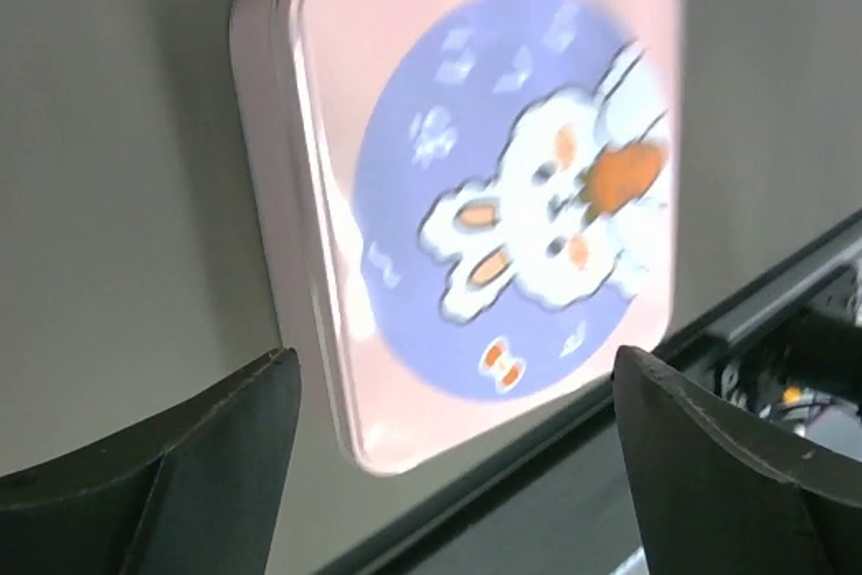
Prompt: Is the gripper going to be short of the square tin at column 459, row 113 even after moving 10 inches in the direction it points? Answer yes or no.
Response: no

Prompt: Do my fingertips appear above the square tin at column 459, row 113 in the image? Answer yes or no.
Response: no

